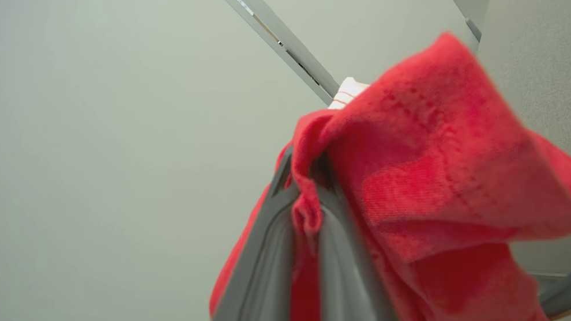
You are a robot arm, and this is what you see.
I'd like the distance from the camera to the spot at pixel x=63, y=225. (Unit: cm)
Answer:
About 40.7 cm
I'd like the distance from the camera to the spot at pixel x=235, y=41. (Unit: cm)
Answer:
About 57.6 cm
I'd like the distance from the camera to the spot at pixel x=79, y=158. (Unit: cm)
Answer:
About 42.3 cm
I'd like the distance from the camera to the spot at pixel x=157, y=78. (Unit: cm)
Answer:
About 49.0 cm
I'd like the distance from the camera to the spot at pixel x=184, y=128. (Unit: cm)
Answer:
About 50.7 cm
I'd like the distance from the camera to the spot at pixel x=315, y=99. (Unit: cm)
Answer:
About 70.9 cm
